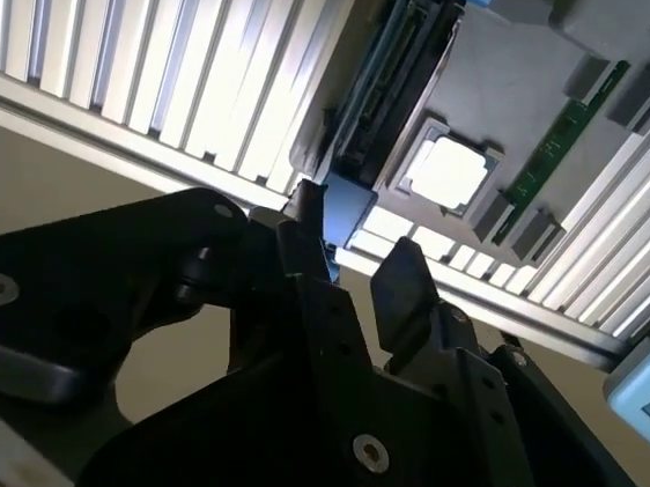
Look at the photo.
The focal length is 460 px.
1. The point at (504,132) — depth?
~11.9 inches
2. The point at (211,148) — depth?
~12.9 inches
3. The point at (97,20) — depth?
~11.4 inches
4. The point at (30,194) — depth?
~13.8 inches
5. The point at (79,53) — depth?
~11.8 inches
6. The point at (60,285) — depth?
~2.9 inches
